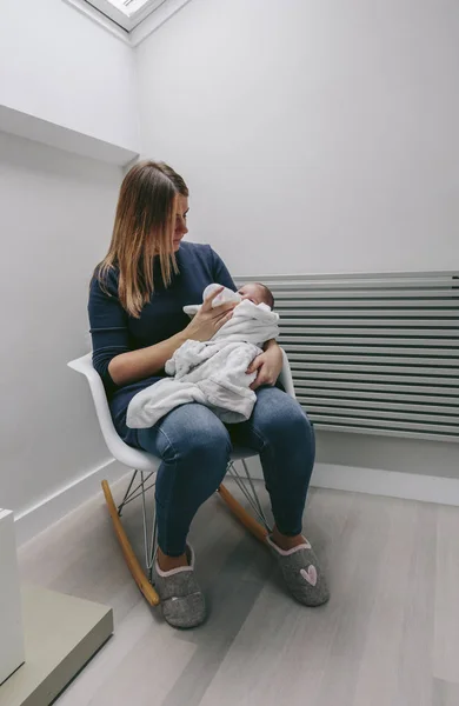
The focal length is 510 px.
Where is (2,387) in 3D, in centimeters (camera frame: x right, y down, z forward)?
(-64, 10, 145)

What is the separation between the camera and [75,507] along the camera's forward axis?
5.50 feet

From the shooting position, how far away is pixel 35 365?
1550 millimetres

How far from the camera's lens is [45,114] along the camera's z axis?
4.77 ft

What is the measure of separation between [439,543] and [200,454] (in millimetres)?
786

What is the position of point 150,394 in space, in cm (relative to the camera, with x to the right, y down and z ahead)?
(-18, 9, 114)

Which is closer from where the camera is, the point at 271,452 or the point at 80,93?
the point at 271,452

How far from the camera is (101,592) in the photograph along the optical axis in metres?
1.26

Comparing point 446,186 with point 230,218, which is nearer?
point 446,186

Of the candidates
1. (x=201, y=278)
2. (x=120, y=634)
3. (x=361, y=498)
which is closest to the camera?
(x=120, y=634)

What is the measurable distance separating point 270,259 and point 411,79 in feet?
2.23

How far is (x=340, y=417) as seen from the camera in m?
1.71

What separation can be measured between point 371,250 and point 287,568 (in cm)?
99

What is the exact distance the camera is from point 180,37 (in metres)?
1.79

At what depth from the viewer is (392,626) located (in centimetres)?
109

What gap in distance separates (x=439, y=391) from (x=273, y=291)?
0.62m

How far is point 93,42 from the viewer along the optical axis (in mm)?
1663

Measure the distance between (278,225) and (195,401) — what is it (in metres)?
0.84

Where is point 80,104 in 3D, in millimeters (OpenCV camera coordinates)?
(-465, -778, 1601)

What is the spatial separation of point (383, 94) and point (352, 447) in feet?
3.70

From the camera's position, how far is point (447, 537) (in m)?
1.42

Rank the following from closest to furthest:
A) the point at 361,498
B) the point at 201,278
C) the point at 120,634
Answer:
the point at 120,634 < the point at 201,278 < the point at 361,498

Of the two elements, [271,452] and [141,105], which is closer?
[271,452]
